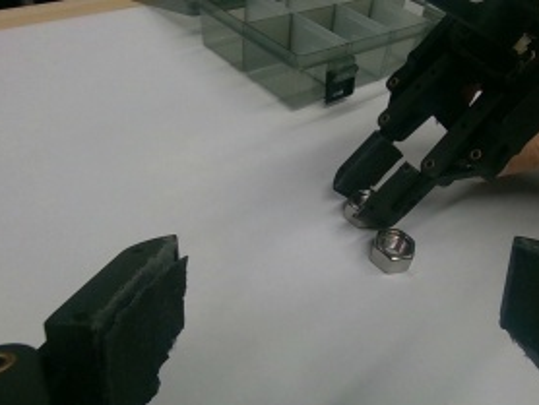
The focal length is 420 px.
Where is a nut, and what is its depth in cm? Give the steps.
Location: (390, 254)
Edges: (392, 229), (392, 272)
Span in the image = 272 - 229 = 43 px
Physical span: about 2.3 cm
Depth = focal length * physical span / span in the image = 420 * 2.3 / 43 = 22.5 cm
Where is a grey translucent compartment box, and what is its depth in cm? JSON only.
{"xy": [305, 70], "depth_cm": 29.1}
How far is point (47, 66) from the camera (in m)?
0.313
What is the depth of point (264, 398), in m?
0.174
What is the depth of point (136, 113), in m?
0.290
